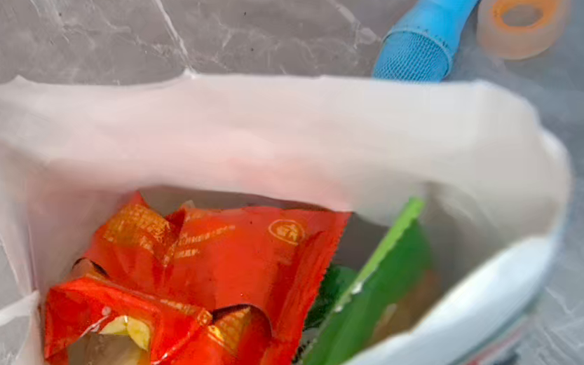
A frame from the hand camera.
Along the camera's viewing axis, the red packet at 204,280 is fourteen centimetres out.
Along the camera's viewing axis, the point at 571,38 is thirty-seven centimetres out.
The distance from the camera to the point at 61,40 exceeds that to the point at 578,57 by sixteen centimetres.
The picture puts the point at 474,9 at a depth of forty centimetres.
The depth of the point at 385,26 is forty-two centimetres.
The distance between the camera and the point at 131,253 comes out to fifteen centimetres.
